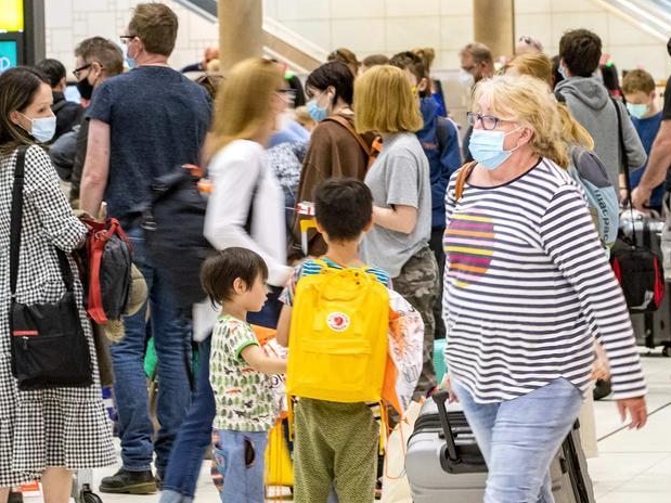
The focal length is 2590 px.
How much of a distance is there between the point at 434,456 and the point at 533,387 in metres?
0.79

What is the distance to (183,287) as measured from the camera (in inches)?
371

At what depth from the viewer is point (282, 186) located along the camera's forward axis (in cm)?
1171

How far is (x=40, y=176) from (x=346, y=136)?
7.55 ft

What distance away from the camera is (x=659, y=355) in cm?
1866

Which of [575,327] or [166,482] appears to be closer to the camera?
[575,327]

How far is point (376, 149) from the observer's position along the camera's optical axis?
11.3m

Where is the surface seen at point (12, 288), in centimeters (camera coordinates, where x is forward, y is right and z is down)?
(936, -117, 14)

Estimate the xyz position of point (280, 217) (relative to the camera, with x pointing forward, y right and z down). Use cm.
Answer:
(901, -19, -12)

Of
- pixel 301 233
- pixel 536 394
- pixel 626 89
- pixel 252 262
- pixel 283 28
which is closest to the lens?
pixel 536 394

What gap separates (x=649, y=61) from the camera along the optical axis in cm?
3101

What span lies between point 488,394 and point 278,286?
99.7 inches

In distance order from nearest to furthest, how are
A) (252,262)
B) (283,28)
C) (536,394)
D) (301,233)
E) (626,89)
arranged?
1. (536,394)
2. (252,262)
3. (301,233)
4. (626,89)
5. (283,28)

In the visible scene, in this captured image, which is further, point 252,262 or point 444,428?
point 252,262

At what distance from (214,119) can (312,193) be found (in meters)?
1.66

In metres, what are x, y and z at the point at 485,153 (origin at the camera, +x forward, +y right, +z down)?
(7.06, 0.41, -0.27)

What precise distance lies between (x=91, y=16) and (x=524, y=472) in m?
27.4

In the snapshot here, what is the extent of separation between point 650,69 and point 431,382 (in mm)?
19801

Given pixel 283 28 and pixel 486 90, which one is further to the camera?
pixel 283 28

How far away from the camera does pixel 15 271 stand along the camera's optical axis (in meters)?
9.34

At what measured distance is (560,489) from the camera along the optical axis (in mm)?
7674

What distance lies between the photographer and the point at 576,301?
22.7 feet

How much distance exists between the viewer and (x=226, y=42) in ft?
92.9
